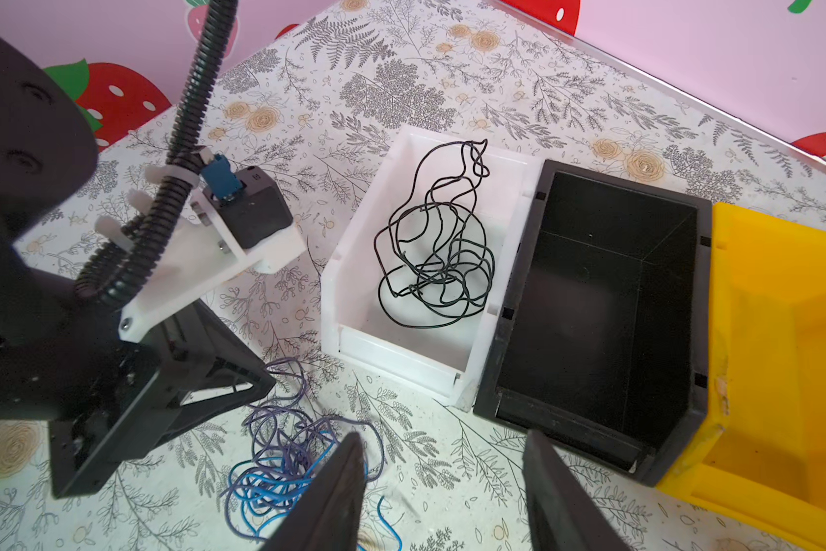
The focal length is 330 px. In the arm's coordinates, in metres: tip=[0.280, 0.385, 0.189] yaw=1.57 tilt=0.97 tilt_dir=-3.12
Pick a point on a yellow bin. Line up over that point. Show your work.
Yellow bin: at (818, 358)
Spot straight below the gripper: (449, 454)
Gap right in the picture ≈ 0.274 m
Gap up in the picture ≈ 0.055 m
Picture right, in the arm's axes = (cos(yaw), sin(yaw)) = (cos(1.57), sin(1.57)) = (0.001, 1.000)
Picture up, in the arm's axes = (-sin(yaw), cos(yaw)) = (-1.000, 0.001)
Move = gap right * picture right + gap up * picture up = 0.274 * (0.001, 1.000) + 0.055 * (-1.000, 0.001) = (-0.055, 0.274) m
Target = tip + move = (0.280, 0.385) + (-0.055, 0.274) = (0.225, 0.659) m
Distance to move = sqrt((-0.055)^2 + 0.274^2) = 0.279 m
Lined up already (within 0.02 m)? 0.279 >= 0.02, so no
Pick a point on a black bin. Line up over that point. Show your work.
Black bin: at (615, 292)
Spot straight below the gripper: (449, 454)
Gap right in the picture ≈ 0.147 m
Gap up in the picture ≈ 0.115 m
Picture right, in the arm's axes = (cos(yaw), sin(yaw)) = (cos(1.57), sin(1.57)) = (0.001, 1.000)
Picture up, in the arm's axes = (-sin(yaw), cos(yaw)) = (-1.000, 0.001)
Move = gap right * picture right + gap up * picture up = 0.147 * (0.001, 1.000) + 0.115 * (-1.000, 0.001) = (-0.115, 0.147) m
Target = tip + move = (0.280, 0.385) + (-0.115, 0.147) = (0.165, 0.532) m
Distance to move = sqrt((-0.115)^2 + 0.147^2) = 0.187 m
Lined up already (within 0.02 m)? 0.187 >= 0.02, so no
